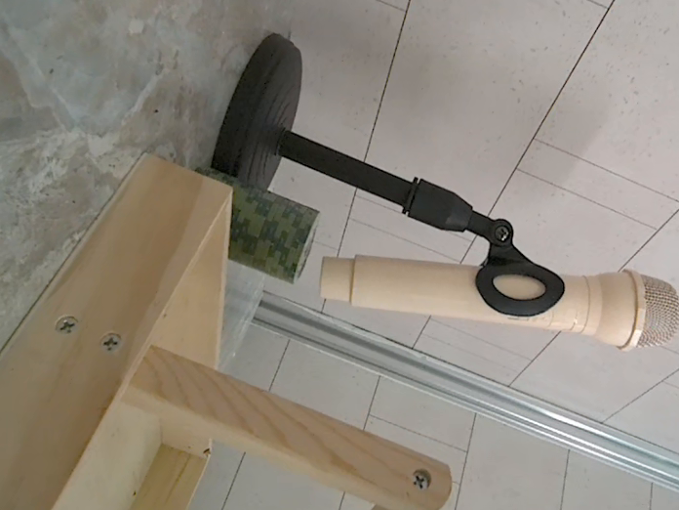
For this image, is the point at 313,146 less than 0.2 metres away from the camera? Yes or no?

No.

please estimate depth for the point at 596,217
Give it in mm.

526 millimetres.

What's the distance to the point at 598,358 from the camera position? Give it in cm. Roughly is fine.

69 centimetres.

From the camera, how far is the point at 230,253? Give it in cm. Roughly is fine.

34 centimetres.

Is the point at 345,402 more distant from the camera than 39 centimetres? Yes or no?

Yes.

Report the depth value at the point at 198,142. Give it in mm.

322 millimetres.

